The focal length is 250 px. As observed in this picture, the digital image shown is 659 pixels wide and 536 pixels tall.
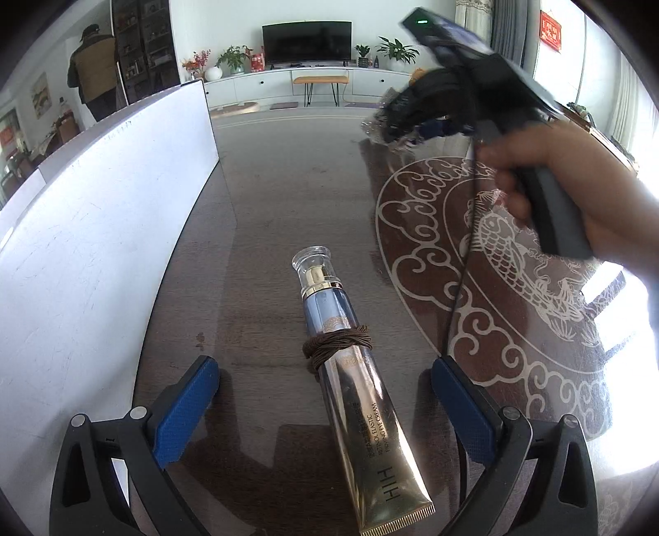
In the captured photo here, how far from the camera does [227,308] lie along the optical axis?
15.2 centimetres

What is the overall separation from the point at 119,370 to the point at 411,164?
1.087 ft

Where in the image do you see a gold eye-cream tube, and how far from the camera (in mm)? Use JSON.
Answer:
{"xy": [363, 417], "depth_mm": 88}

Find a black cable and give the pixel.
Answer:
[461,268]

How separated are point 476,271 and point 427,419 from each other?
11.7cm

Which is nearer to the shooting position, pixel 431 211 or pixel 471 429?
pixel 471 429

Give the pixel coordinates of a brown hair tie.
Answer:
(336, 344)

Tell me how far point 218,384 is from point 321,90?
8.931ft

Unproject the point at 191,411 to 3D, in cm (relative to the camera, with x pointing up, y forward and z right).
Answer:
(-5.2, 8.6, -5.5)

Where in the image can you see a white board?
(103, 227)

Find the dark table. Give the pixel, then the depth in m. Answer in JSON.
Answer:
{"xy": [288, 186], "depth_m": 0.231}

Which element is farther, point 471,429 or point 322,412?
point 322,412

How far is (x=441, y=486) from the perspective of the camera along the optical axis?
0.291ft

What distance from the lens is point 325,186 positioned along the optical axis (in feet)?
0.748

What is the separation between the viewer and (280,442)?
4.22 inches

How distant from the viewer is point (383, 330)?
143 millimetres

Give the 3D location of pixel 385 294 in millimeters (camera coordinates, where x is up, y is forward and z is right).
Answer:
(-5, 157, 39)

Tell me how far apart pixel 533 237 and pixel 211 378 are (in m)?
0.302

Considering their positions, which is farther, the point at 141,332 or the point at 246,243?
the point at 246,243

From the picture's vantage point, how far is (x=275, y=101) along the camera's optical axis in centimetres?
210.7

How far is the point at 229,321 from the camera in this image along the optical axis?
0.147 m

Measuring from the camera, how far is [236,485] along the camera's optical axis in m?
0.092
